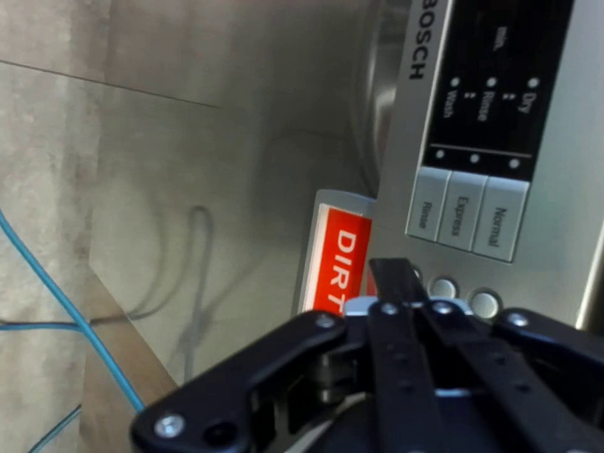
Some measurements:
> For this image, determine the depth of the dark display strip at column 501, row 56.
A) 30.6 centimeters B) 18.0 centimeters
B)
> I need to know which is nearer the camera, the red DIRTY label at column 341, row 251 or point column 572, row 223.
A) point column 572, row 223 B) the red DIRTY label at column 341, row 251
A)
> how far the red DIRTY label at column 341, row 251 from the dark display strip at column 501, row 56
A) 6.6 centimeters B) 12.5 centimeters C) 3.5 centimeters D) 1.8 centimeters
B)
> Next, the distance between point column 43, row 35 and point column 262, row 76.
A) 13.5 centimeters B) 27.8 centimeters C) 57.3 centimeters
C)
> what is distance of point column 569, row 34 to the camera
A) 3.4 centimeters B) 16.2 centimeters C) 1.6 centimeters D) 7.4 centimeters
B)
